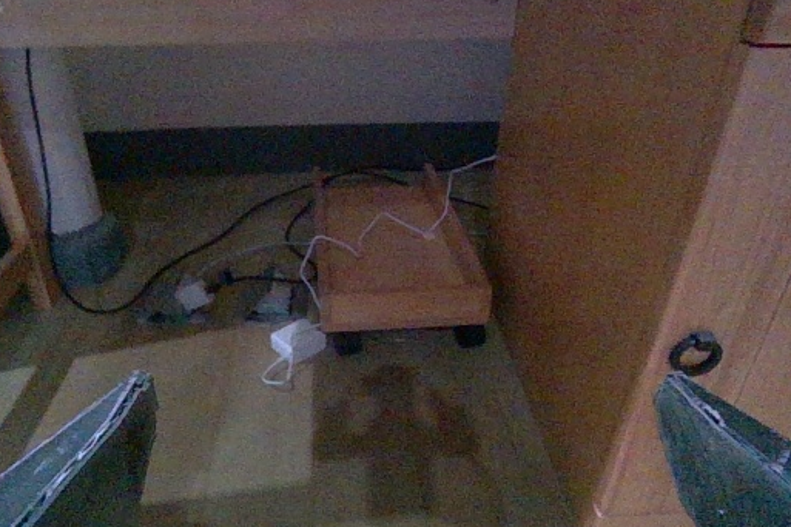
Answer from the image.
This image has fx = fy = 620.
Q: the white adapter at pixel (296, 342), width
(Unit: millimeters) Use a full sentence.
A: The true width of the white adapter at pixel (296, 342) is 74 mm.
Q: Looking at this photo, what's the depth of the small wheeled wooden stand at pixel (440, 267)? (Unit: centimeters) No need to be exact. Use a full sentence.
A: From where the picture was taken, the small wheeled wooden stand at pixel (440, 267) is about 106 cm away.
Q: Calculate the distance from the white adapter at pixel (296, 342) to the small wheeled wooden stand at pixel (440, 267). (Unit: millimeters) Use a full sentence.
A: Measured in 3D, the distance from the white adapter at pixel (296, 342) to the small wheeled wooden stand at pixel (440, 267) is 287 mm.
